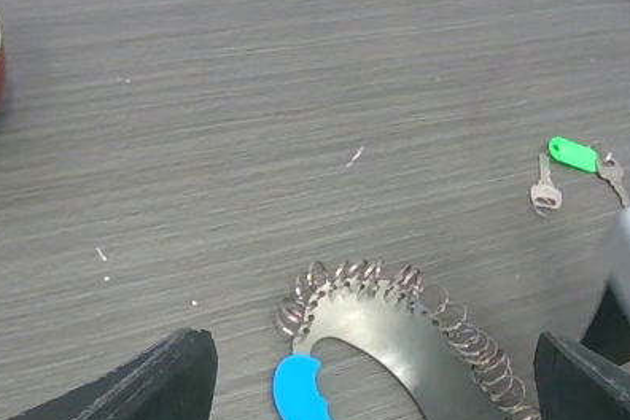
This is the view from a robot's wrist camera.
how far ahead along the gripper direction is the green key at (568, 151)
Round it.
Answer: 30 cm
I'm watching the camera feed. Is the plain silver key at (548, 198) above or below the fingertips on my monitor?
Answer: Above
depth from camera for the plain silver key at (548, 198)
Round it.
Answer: 47 cm
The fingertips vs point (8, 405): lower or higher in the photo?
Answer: Higher
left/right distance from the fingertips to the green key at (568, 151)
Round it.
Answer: Right: 15 cm
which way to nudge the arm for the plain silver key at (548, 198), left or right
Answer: Right
